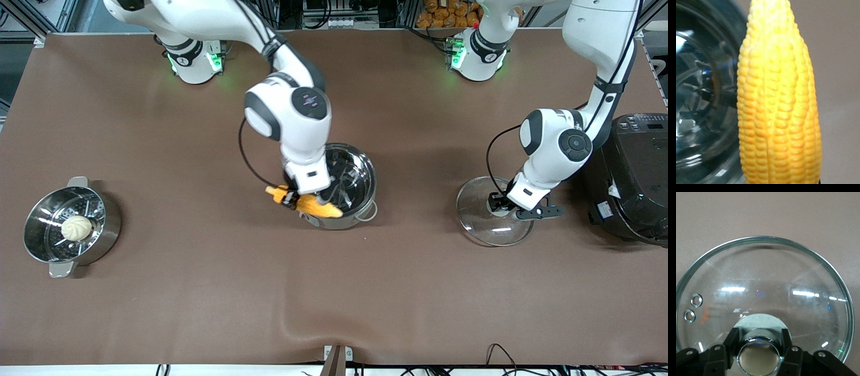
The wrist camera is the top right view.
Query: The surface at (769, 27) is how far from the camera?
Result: approx. 4.3 in
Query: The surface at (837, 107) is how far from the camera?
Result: approx. 13.9 in
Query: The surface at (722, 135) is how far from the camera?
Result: approx. 12.5 in
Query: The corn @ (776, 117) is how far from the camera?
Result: approx. 4.2 in
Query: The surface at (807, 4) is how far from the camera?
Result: approx. 12.9 in
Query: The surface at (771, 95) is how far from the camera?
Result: approx. 4.2 in
